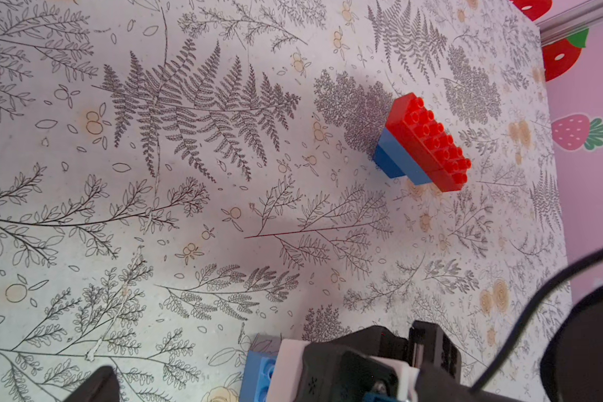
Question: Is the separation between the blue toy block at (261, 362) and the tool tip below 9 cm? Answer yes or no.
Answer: no

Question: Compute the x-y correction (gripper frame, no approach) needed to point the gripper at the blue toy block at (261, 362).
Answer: 0.8 cm left; 12.0 cm down

